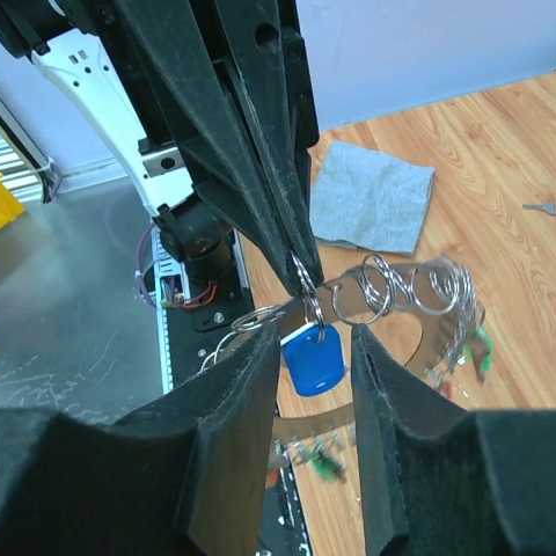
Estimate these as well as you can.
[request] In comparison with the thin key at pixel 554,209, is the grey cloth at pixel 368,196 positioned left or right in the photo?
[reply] left
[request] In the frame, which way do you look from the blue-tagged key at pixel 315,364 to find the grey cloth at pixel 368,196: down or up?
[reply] up
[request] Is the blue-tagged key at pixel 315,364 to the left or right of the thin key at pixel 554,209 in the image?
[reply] left
